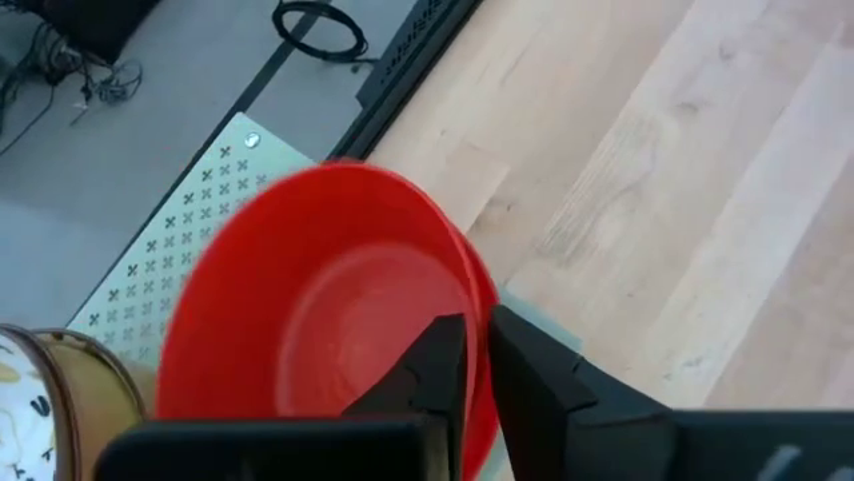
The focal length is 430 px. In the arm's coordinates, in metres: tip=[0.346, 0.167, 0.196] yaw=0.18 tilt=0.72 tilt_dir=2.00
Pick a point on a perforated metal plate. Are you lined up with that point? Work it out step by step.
Perforated metal plate: pixel (200, 213)
Where the gripper would land if it went straight down: (512, 370)
Error right in the picture ≈ -0.152 m
Error up in the picture ≈ 0.075 m
Picture right, in the arm's axes = (cos(yaw), sin(yaw)) = (cos(0.18), sin(0.18)) = (0.984, 0.179)
Picture up, in the arm's axes = (-sin(yaw), cos(yaw)) = (-0.179, 0.984)
Move = error right × picture right + error up × picture up = -0.152 × (0.984, 0.179) + 0.075 × (-0.179, 0.984) = (-0.163, 0.047) m
New position = tip + move = (0.346, 0.167) + (-0.163, 0.047) = (0.183, 0.214) m
Length of the move = √((-0.163)² + 0.047²) = 0.170 m
Lined up (within 0.02 m)? 0.170 ≥ 0.02, so no
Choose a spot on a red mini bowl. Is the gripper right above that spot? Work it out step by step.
Red mini bowl: pixel (320, 333)
Where the gripper would land if it went straight down: (512, 370)
Error right in the picture ≈ -0.060 m
Error up in the picture ≈ 0.004 m
Picture right, in the arm's axes = (cos(yaw), sin(yaw)) = (cos(0.18), sin(0.18)) = (0.984, 0.179)
Picture up, in the arm's axes = (-sin(yaw), cos(yaw)) = (-0.179, 0.984)
Move = error right × picture right + error up × picture up = -0.060 × (0.984, 0.179) + 0.004 × (-0.179, 0.984) = (-0.060, -0.007) m
New position = tip + move = (0.346, 0.167) + (-0.060, -0.007) = (0.286, 0.160) m
Length of the move = √((-0.060)² + (-0.007)²) = 0.060 m
Lined up (within 0.02 m)? 0.060 ≥ 0.02, so no
